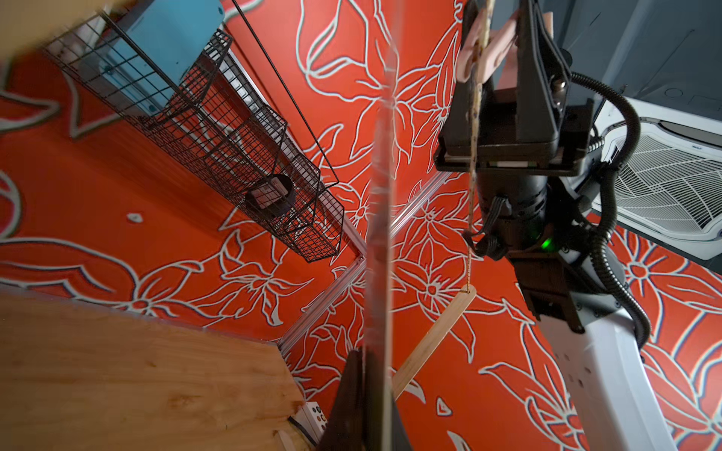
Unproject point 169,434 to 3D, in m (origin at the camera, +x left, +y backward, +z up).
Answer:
(0.266, -0.344, -0.276)

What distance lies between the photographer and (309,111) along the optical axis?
1.621ft

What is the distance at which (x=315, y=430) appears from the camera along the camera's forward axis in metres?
0.567

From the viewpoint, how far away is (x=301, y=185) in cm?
54.7

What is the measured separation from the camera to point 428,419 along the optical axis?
646 millimetres

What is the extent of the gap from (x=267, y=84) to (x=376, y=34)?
0.249m

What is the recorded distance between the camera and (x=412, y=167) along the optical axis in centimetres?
83.4

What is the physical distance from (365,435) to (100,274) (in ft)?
1.783

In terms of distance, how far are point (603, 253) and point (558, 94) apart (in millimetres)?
127

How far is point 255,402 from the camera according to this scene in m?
0.520

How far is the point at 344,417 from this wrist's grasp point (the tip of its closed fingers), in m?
0.032

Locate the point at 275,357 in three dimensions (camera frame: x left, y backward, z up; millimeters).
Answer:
(254, -714, -370)

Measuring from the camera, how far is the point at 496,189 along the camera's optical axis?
20.9 centimetres

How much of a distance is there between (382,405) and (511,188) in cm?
18.8

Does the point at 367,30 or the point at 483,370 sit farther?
the point at 483,370

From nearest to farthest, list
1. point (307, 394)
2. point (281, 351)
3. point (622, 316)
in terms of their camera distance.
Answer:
point (622, 316)
point (307, 394)
point (281, 351)

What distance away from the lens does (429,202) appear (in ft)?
3.079

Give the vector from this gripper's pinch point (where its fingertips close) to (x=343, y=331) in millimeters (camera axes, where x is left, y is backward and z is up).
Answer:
(72, -723, -292)

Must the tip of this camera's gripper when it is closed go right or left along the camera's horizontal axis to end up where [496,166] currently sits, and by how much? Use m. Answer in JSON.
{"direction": "right", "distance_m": 0.096}

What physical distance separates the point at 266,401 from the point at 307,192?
438 mm

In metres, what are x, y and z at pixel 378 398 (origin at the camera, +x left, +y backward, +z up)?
(-0.004, -0.069, -0.046)

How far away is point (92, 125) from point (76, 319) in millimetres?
255

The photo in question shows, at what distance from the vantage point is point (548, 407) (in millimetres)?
585

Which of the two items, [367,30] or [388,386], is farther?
[367,30]

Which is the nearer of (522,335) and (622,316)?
(622,316)

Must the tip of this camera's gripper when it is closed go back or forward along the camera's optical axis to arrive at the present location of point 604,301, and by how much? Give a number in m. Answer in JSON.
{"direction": "forward", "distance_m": 0.125}

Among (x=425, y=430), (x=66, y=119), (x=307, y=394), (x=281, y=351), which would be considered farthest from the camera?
(x=281, y=351)
